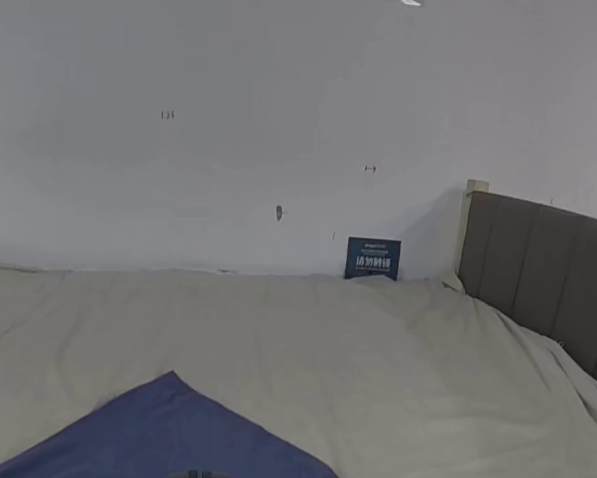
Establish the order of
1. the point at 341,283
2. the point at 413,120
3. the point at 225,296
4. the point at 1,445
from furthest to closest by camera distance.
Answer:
the point at 413,120, the point at 341,283, the point at 225,296, the point at 1,445

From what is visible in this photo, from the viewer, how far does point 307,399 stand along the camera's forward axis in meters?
0.51

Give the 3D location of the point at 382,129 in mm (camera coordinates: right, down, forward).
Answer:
(265, -339, 1190)

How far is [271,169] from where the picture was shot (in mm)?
1164

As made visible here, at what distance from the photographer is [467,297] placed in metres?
1.06

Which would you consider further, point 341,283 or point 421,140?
point 421,140

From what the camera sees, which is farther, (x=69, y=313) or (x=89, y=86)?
(x=89, y=86)

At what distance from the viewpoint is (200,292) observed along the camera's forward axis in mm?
918

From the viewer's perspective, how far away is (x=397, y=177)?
4.010ft

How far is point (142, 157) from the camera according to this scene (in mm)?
1099

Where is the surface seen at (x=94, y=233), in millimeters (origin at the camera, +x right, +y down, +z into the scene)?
(-629, -33, 1112)

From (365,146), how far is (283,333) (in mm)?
695

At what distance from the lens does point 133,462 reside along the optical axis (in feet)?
1.12

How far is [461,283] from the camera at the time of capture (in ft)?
3.76

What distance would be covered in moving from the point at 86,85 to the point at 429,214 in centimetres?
114.2

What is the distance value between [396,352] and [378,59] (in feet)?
2.91

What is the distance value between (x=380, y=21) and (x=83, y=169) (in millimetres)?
1027

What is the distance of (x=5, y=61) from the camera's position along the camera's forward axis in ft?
3.15

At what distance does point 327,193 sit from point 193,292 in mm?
524

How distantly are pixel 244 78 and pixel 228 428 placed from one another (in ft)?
3.21

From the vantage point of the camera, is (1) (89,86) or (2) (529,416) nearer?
(2) (529,416)

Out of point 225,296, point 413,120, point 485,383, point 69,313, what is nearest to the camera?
point 485,383

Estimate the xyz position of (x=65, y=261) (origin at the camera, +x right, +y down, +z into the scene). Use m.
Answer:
(-0.744, 0.055, 1.109)
